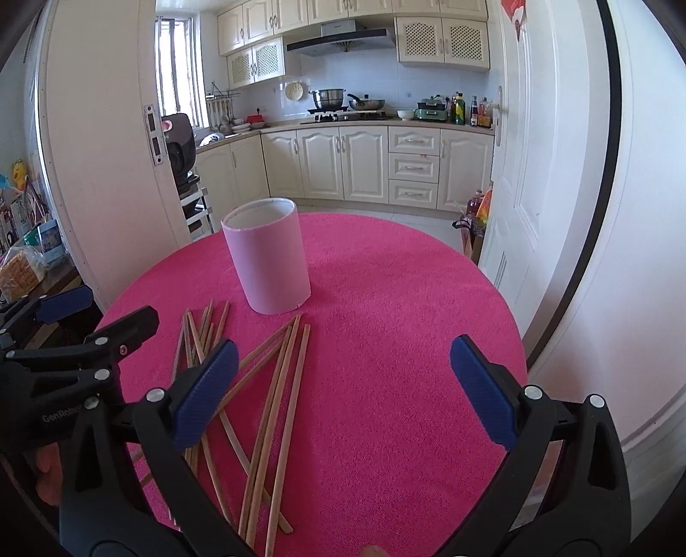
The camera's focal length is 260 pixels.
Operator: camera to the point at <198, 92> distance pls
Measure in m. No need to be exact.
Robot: 2.0 m
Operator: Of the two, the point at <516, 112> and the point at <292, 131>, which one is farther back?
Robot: the point at <292, 131>
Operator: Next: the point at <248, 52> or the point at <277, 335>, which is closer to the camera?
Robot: the point at <277, 335>
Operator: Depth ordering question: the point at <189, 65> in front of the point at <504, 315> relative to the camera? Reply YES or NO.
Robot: NO
